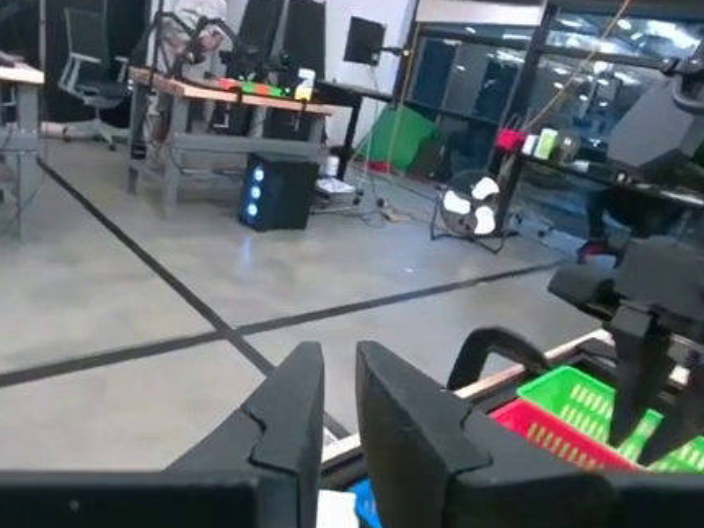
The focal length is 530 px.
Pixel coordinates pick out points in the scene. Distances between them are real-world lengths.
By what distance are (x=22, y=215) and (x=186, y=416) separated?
194.5 centimetres

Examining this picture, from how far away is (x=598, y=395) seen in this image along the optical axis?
21.40 inches

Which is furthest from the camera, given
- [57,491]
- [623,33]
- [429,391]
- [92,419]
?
[623,33]

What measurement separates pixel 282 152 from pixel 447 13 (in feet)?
7.857

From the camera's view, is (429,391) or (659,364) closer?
(429,391)

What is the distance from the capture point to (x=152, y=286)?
7.996ft

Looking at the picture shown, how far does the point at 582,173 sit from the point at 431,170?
1732 mm

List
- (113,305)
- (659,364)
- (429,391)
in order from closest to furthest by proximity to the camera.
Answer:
1. (429,391)
2. (659,364)
3. (113,305)

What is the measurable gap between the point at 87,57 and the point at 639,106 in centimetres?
470.8

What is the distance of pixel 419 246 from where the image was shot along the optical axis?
3.956m

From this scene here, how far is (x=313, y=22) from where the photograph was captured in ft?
12.319

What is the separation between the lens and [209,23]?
3304 mm

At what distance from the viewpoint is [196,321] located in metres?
2.226

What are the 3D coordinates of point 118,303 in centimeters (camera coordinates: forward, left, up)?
(219.9, 102.0, -17.4)

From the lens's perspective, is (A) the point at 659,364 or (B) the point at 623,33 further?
(B) the point at 623,33

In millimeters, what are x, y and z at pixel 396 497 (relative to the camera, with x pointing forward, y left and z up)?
(80, -7, -35)

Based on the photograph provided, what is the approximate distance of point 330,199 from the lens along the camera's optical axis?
432.9cm

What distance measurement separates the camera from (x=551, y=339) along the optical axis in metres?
2.943

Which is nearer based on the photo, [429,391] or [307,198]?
[429,391]

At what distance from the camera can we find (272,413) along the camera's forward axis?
0.072 metres

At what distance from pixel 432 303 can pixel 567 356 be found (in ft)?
7.719

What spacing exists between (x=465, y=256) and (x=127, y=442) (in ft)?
9.673

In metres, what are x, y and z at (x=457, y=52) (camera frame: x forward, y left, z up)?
(4.979, -0.941, 1.922)
